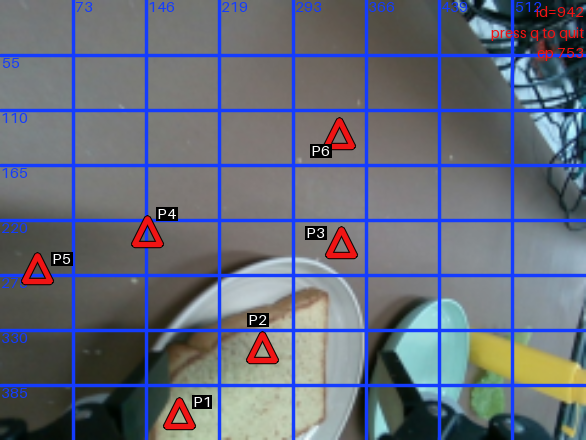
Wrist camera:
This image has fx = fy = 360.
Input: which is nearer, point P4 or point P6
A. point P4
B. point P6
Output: A. point P4
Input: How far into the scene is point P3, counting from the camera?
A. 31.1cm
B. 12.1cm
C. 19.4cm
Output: A. 31.1cm
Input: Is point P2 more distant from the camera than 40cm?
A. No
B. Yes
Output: A. No
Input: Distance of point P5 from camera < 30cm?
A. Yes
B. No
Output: A. Yes
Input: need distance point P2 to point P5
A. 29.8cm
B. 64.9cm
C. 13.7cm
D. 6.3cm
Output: C. 13.7cm
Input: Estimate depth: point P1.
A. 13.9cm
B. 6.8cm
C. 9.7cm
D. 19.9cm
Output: D. 19.9cm
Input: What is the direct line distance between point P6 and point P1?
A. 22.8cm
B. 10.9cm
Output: A. 22.8cm
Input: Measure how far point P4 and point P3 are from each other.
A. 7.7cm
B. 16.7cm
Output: B. 16.7cm
